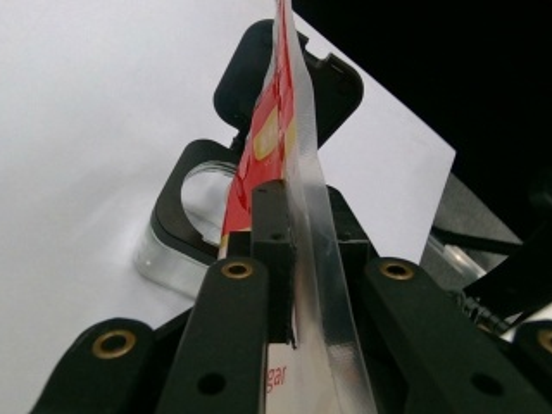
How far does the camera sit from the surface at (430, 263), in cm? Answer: About 142.7 centimeters
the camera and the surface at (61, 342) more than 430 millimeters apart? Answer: No
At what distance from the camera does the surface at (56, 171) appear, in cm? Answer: About 26.3 centimeters
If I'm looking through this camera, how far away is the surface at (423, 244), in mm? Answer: About 411 millimeters
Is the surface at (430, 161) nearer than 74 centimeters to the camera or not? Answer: Yes
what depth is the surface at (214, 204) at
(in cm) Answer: About 31.5 centimeters
